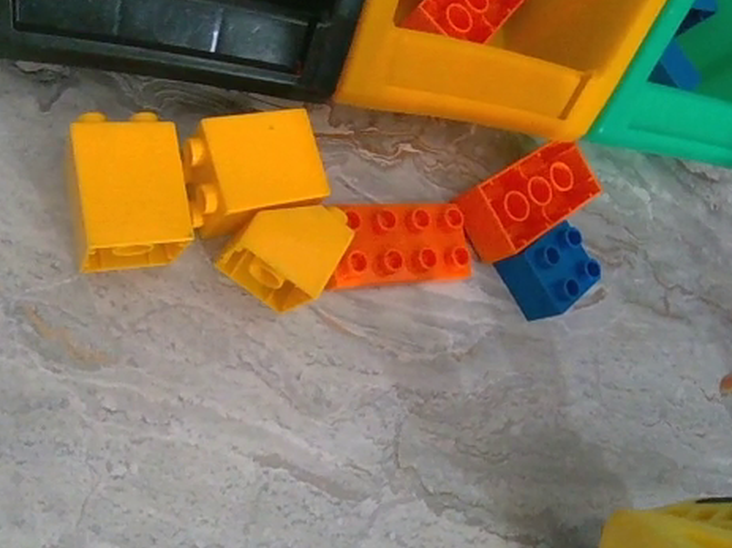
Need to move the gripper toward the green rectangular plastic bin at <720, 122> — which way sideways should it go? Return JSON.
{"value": "right"}
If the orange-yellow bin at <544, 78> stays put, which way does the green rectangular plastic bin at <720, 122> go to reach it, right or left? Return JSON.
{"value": "left"}
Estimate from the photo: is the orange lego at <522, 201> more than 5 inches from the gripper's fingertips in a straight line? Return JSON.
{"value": true}
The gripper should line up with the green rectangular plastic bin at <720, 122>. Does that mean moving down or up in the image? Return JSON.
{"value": "up"}
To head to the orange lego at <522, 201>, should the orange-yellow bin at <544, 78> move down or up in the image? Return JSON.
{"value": "down"}
